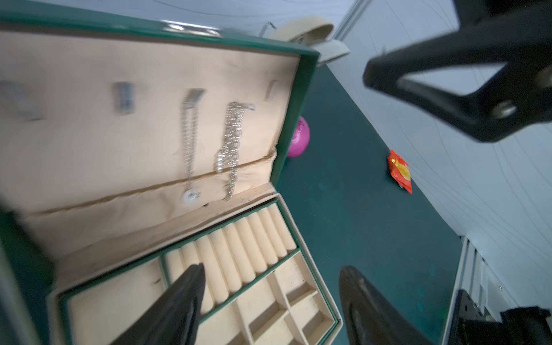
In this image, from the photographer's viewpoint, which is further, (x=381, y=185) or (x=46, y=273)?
(x=381, y=185)

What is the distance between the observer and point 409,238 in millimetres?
448

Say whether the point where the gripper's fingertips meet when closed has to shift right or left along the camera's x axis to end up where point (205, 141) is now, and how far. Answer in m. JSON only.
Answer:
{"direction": "left", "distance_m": 0.062}

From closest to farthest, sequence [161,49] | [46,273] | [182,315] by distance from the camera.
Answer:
[182,315] → [161,49] → [46,273]

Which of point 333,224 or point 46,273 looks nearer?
point 46,273

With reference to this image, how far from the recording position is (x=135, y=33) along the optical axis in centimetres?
10.2

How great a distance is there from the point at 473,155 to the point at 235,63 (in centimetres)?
67.6

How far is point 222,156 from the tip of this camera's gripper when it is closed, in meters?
0.13

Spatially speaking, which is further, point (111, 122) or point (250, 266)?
point (250, 266)

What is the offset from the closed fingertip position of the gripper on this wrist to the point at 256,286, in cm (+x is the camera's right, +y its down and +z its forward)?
(-1.8, 7.0, 11.4)

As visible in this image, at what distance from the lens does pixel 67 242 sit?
0.15 m

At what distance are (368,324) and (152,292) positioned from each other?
177 mm

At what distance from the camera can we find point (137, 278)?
0.549 ft

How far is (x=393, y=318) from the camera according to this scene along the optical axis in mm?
62

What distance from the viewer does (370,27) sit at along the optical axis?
2.050 feet

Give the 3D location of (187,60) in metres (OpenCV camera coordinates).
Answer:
(-0.058, -0.068, 0.132)

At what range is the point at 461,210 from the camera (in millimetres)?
559

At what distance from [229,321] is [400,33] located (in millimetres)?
763

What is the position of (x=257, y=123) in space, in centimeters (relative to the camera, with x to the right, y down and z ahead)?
(-1.7, -4.3, 20.3)

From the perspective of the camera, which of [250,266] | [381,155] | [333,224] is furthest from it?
[381,155]

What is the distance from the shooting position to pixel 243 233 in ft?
0.74

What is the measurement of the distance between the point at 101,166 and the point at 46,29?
0.08 metres

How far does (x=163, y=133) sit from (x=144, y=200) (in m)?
0.06

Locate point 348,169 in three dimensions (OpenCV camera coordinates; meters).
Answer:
(0.181, 0.005, 0.462)

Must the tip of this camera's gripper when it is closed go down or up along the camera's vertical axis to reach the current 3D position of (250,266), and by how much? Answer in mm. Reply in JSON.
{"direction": "down", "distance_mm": 51}

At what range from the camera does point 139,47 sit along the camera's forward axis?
0.11 metres
